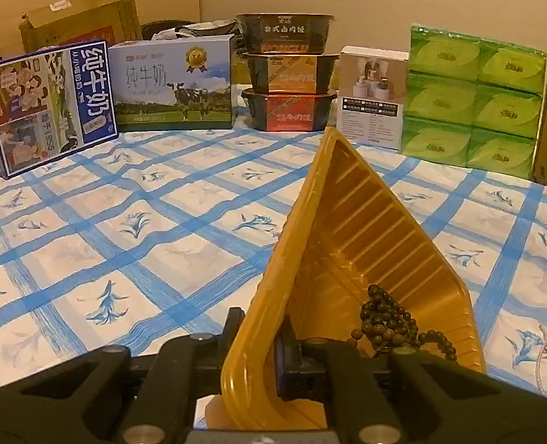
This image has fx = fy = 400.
Q: how far away is point (431, 408) from point (268, 151)
Use m. Tell me briefly.
A: 0.701 metres or so.
Q: Tell me how far into the scene point (289, 78) sits, measured from the camera. Use m. Tell me briefly.
A: Point (289, 78) sits about 0.805 metres away.
Q: Work out how far point (86, 319) is from the camera's viewpoint. Use m. Tell me briefly.
A: Somewhere near 0.348 metres.
Q: Now determine: point (431, 408) or point (268, 151), which is farther from the camera? Tell me briefly.
A: I think point (268, 151).
Q: Estimate the distance between the camera and point (447, 11). Use m. Tell me briefly.
A: It's roughly 1.111 metres from the lens.
Q: At what distance from the camera does point (31, 56) appear in m? Tell me briefly.
A: About 0.608 metres from the camera.
Q: depth from camera for point (394, 128)
Use m. Tell me briefly.
A: 0.742 metres, roughly.
